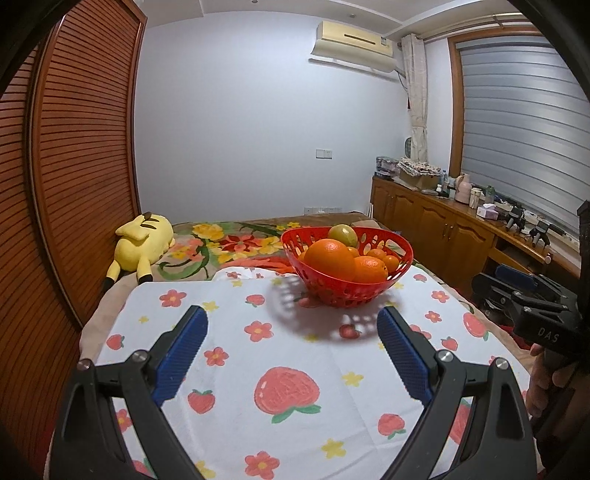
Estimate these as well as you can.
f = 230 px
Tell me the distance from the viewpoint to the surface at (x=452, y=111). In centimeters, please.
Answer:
143.8cm.
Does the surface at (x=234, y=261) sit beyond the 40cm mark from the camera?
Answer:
Yes.
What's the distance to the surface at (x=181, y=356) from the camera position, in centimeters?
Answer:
8.2cm.
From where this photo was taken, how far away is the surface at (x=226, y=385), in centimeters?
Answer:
23.8cm.
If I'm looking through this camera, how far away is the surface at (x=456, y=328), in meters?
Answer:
0.320m.
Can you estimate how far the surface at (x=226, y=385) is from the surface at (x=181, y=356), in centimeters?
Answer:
20.6cm.
